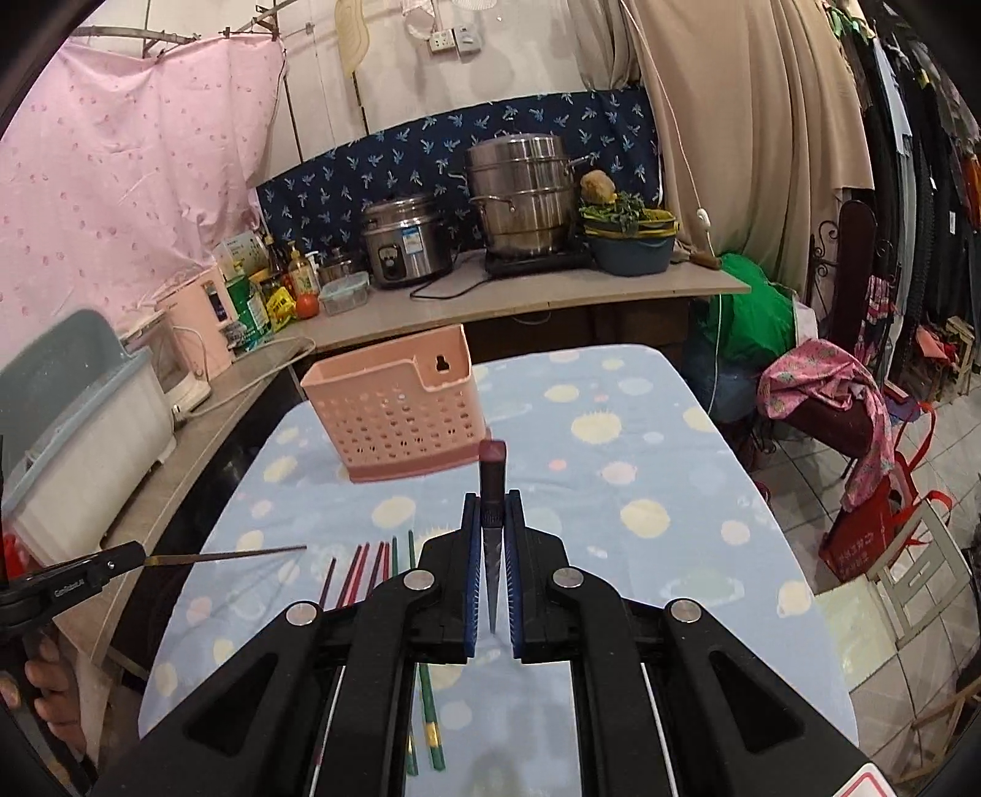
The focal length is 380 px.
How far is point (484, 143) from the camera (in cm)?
78.2
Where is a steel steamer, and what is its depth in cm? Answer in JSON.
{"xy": [522, 197], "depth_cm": 81.3}
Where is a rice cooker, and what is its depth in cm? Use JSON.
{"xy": [405, 243], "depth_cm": 95.9}
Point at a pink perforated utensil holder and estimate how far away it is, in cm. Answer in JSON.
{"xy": [399, 411], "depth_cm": 39.8}
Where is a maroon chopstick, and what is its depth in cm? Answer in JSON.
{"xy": [494, 466], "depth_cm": 10.0}
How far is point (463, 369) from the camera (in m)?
0.442
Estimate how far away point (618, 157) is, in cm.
97.5
